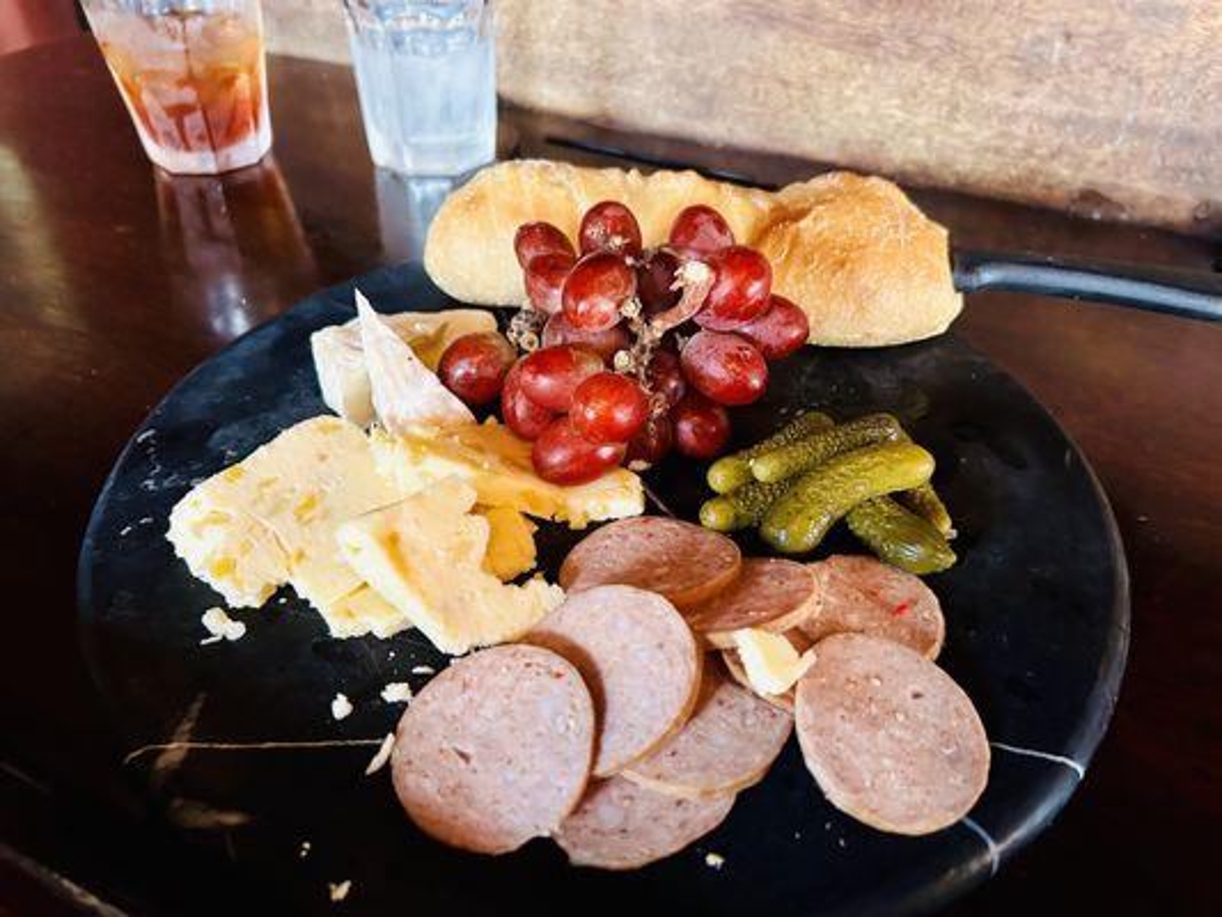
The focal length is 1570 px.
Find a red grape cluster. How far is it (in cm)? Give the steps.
Location: (631, 345)
Edge pixels: (466, 400), (782, 299)
Size in the image = sqrt((782 - 466)**2 + (400 - 299)**2) = 332 px
Real size ~ 9.3 cm
Distance from the camera = focal length * real size / size in the image = 1570 * 9.3 / 332 = 44.0 cm
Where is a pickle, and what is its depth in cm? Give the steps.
Location: (842, 491)
Edge pixels: (762, 533), (922, 450)
Size in the image = sqrt((922 - 762)**2 + (533 - 450)**2) = 180 px
Real size ~ 4.8 cm
Distance from the camera = focal length * real size / size in the image = 1570 * 4.8 / 180 = 41.9 cm
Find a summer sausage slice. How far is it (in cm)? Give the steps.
Location: (496, 748)
Edge pixels: (425, 831), (569, 665)
Size in the image = sqrt((569 - 425)**2 + (831 - 665)**2) = 220 px
Real size ~ 5.1 cm
Distance from the camera = focal length * real size / size in the image = 1570 * 5.1 / 220 = 36.4 cm
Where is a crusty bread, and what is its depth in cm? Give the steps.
Location: (792, 225)
Edge pixels: (439, 212), (948, 267)
Size in the image = sqrt((948 - 439)**2 + (267 - 212)**2) = 512 px
Real size ~ 16.3 cm
Distance from the camera = focal length * real size / size in the image = 1570 * 16.3 / 512 = 50.0 cm
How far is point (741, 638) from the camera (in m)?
0.374
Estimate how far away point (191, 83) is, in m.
0.610
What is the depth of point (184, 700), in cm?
38.2
